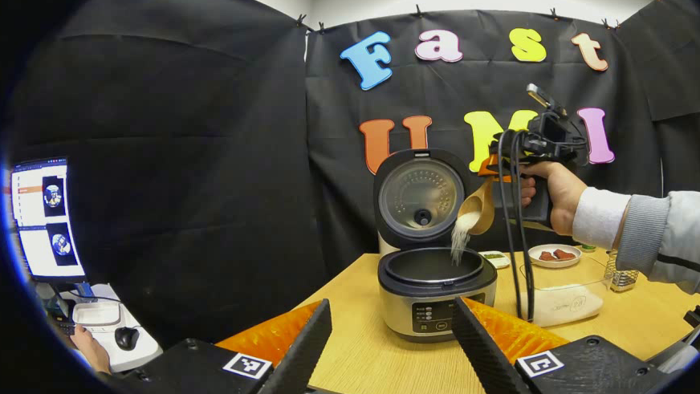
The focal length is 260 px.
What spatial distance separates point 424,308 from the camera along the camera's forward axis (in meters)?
0.366

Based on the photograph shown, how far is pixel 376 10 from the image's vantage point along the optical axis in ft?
3.508

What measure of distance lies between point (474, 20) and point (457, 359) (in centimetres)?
150.4

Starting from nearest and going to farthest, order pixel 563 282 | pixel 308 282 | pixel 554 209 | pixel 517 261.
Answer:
pixel 554 209, pixel 563 282, pixel 517 261, pixel 308 282

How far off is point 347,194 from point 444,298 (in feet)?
2.577

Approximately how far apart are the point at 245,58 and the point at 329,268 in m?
1.121

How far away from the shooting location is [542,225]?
0.240m

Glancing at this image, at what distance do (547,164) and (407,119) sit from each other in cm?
85.2

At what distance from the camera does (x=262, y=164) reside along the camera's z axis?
3.139ft

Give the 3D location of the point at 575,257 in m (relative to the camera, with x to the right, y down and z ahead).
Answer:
(0.701, 0.234, 0.550)

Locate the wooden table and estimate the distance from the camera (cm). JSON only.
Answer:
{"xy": [400, 373], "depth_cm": 31.1}

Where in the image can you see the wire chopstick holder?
(618, 278)

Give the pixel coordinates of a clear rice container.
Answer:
(564, 299)

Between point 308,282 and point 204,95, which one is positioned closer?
point 204,95

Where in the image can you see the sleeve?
(677, 241)

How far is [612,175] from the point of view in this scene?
65.9 cm

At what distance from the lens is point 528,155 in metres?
0.267

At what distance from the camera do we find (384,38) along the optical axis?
104.6cm

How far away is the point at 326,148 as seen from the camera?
3.674 feet

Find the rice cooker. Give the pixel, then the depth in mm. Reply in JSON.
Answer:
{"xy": [436, 292], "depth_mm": 363}

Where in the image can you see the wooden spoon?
(480, 205)

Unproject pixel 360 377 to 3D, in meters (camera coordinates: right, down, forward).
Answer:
(-0.003, 0.329, 0.313)

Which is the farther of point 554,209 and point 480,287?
point 480,287
